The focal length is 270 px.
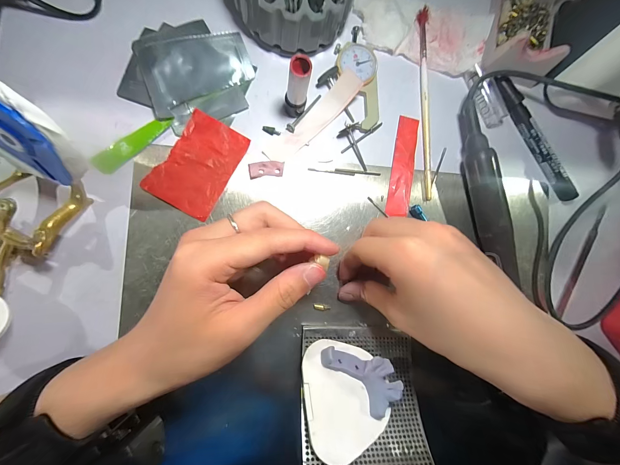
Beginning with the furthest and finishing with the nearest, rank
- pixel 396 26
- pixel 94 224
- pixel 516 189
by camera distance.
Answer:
pixel 516 189
pixel 396 26
pixel 94 224

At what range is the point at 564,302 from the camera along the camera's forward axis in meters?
0.279

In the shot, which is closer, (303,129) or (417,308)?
(417,308)

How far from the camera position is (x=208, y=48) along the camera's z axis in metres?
0.236

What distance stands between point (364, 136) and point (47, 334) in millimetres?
313

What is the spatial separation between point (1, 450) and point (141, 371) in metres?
0.081

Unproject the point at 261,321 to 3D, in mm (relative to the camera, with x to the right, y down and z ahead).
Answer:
(-29, 54, 161)

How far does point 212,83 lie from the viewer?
9.22 inches

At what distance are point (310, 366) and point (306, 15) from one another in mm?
273

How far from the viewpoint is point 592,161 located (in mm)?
291

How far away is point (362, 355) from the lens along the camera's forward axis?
224 millimetres

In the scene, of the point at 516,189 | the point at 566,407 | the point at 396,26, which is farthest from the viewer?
the point at 516,189

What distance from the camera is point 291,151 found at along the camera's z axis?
24.3 centimetres

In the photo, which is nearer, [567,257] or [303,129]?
[303,129]

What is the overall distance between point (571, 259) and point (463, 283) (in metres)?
0.227

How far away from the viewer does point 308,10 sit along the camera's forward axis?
0.665 ft

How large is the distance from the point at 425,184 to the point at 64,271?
1.057 ft

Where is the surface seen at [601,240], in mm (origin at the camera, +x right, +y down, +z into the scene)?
(312, 9, 287)

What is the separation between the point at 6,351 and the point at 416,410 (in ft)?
1.075

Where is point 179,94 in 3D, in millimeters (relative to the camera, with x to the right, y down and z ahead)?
(-111, -116, 227)

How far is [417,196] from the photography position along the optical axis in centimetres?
25.8

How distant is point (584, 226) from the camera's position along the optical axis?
29.1cm

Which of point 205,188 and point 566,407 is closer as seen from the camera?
point 566,407
